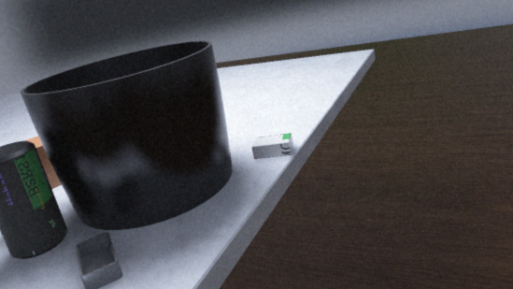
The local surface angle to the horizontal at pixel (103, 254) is 0°.
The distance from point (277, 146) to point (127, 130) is 0.227 m.
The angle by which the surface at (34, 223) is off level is 90°.
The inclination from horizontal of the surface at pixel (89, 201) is 84°.
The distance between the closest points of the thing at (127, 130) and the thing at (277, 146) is 0.031 m.
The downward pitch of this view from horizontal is 21°.
